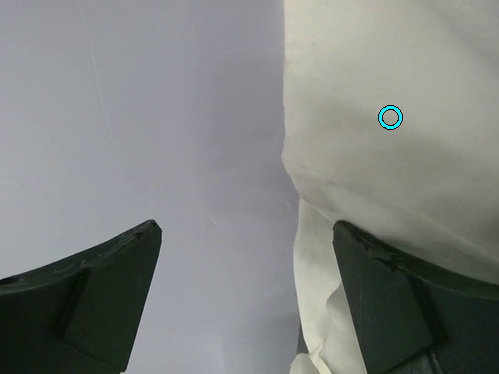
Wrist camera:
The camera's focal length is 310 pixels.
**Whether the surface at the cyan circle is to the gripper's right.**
Yes.

